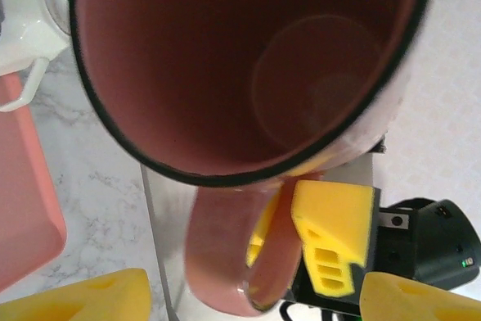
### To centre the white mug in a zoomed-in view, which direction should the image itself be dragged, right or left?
right

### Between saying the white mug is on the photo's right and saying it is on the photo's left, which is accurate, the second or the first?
the second

